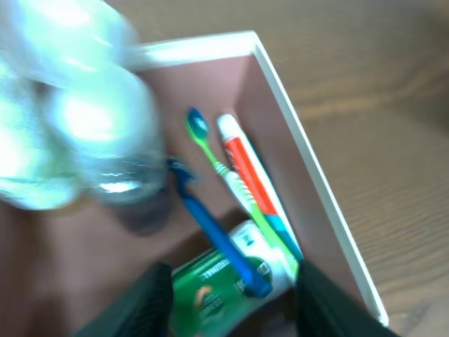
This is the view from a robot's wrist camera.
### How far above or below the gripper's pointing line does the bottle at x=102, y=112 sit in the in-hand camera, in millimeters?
up 38

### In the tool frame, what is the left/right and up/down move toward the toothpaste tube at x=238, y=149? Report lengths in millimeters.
right 11 / down 23

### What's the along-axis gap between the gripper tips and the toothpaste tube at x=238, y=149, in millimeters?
162

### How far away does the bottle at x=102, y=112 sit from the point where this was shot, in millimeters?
125

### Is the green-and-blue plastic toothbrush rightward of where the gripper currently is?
Nope.

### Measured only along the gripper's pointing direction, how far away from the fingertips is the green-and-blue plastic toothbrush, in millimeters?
184

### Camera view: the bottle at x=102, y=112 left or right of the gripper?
left

